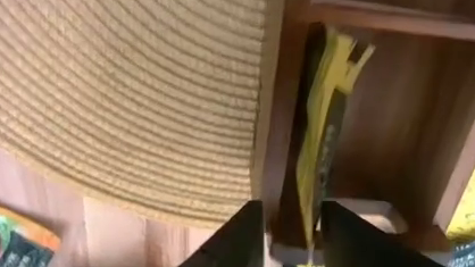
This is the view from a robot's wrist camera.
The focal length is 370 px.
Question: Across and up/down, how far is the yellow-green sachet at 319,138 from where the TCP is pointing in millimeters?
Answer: right 6 mm and up 23 mm

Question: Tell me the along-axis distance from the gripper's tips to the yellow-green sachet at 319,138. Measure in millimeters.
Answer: 8 mm

